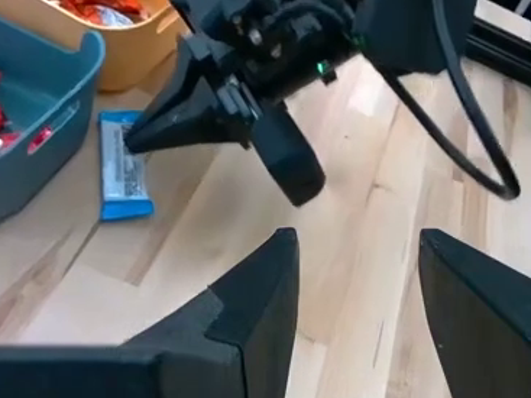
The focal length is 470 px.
> If the orange bin at pixel (135, 45) were pushed directly away from the centre of the photo, which way would it move in the image, left or right?
left
> Nudging the teal bin at pixel (45, 91) so it sits nearer the image's vertical centre line means moving it which way, right or left?
right
